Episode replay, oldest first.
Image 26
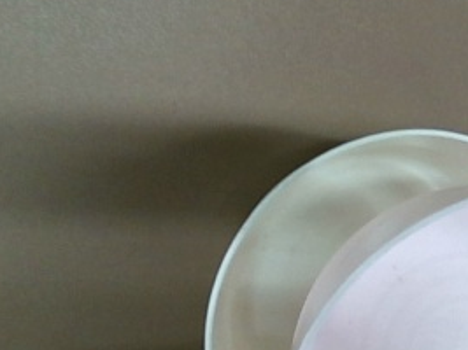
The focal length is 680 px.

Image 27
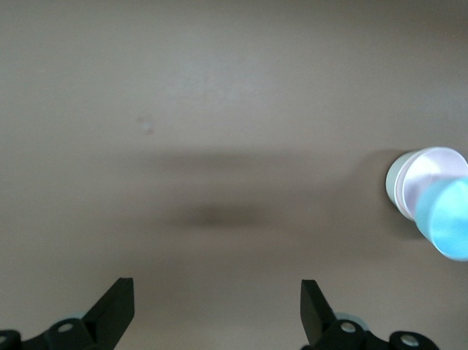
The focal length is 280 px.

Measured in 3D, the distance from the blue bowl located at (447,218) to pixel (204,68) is 392 mm.
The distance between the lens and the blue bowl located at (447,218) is 368 mm.
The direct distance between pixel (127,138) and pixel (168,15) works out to 187 mm.
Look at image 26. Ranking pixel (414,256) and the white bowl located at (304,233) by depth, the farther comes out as the white bowl located at (304,233).
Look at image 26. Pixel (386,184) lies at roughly 223 mm from the camera.
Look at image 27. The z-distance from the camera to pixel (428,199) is 388 mm.
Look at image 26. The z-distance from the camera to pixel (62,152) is 220 mm.
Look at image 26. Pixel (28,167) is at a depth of 220 mm.
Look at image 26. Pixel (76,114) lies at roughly 218 mm from the camera.
